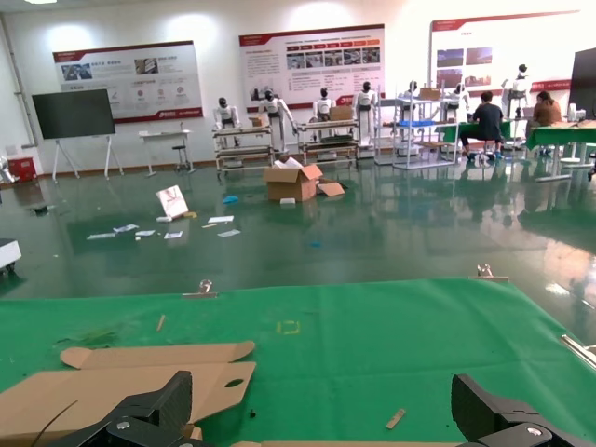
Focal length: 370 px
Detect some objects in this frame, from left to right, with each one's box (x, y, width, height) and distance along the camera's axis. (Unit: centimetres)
open brown cardboard box: [0, 342, 256, 105], 52.2 cm
red box: [8, 157, 29, 25], 607.2 cm
black display screen: [33, 89, 82, 51], 619.4 cm
wall poster board: [53, 41, 150, 83], 621.0 cm
white standing desk: [139, 129, 57, 48], 648.4 cm
small cardboard scrap: [156, 185, 33, 34], 387.9 cm
white humanoid robot: [213, 97, 28, 51], 643.9 cm
wall poster board: [239, 24, 146, 88], 632.8 cm
white humanoid robot: [259, 89, 38, 64], 640.5 cm
open brown cardboard box: [264, 164, 58, 37], 408.4 cm
white humanoid robot: [313, 88, 23, 53], 648.1 cm
white humanoid robot: [353, 81, 24, 66], 648.0 cm
wall poster board: [428, 11, 151, 85], 608.3 cm
white humanoid robot: [502, 64, 30, 54], 619.0 cm

